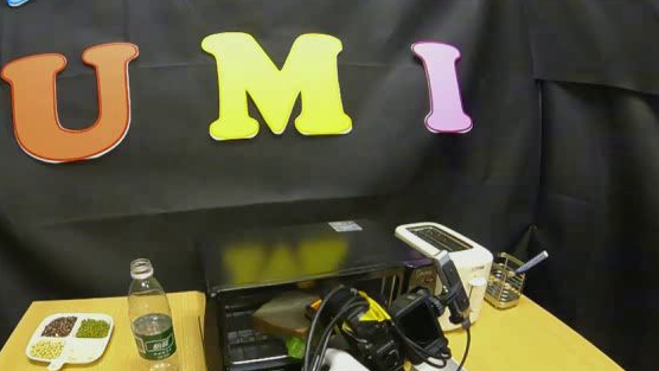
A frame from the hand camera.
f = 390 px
Q: In this picture, how far from the camera is the point at x=268, y=120? Roughly is fine.
A: The point at x=268, y=120 sits about 33 inches away.
Q: Depth of the point at x=155, y=224 from the viewer? Roughly is fine.
A: Looks like 29 inches.
Q: Between the point at x=145, y=57 and the point at x=289, y=136, which is nearer the lens?
A: It's the point at x=145, y=57.
